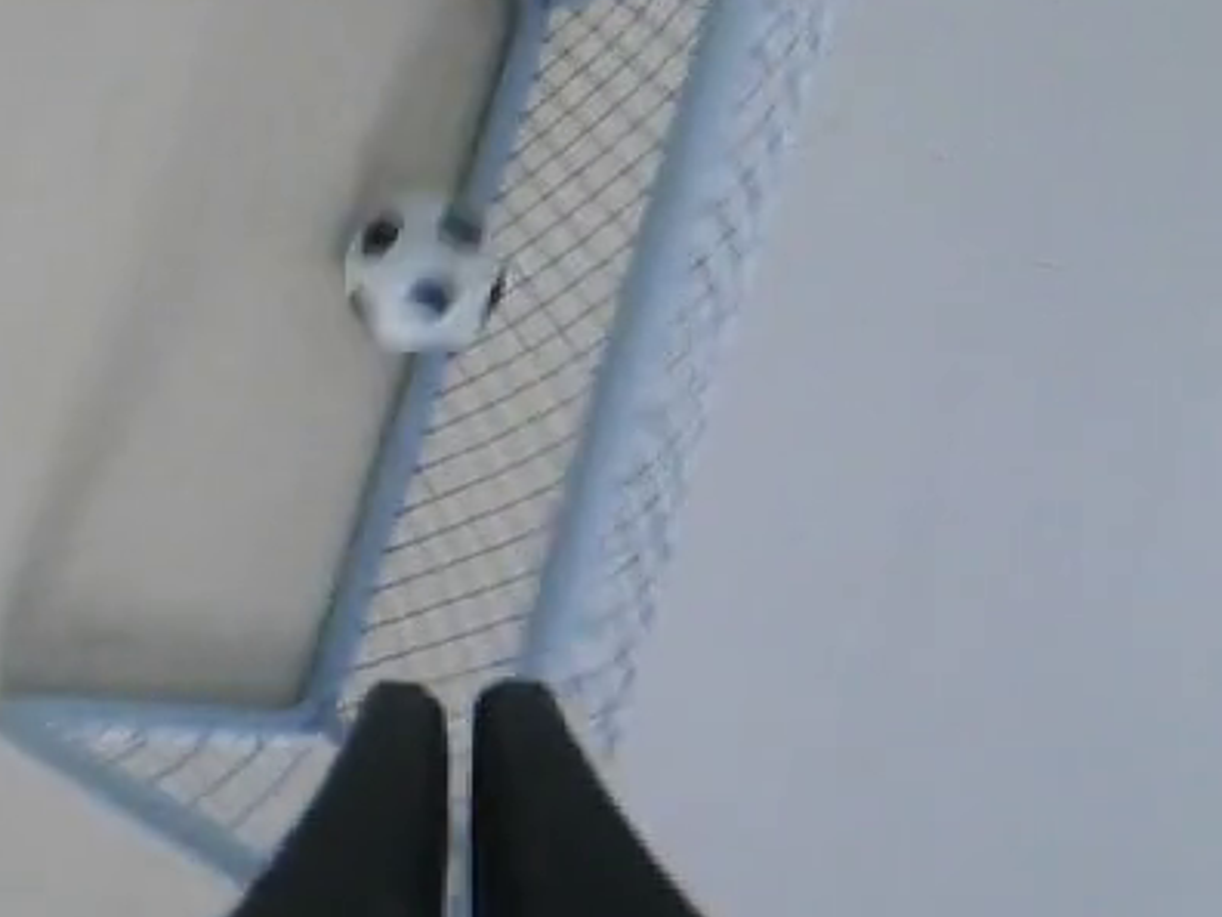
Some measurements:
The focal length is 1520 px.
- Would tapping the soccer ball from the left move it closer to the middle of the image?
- yes
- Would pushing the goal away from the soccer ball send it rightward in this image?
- yes
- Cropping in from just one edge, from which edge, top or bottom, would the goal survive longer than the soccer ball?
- bottom
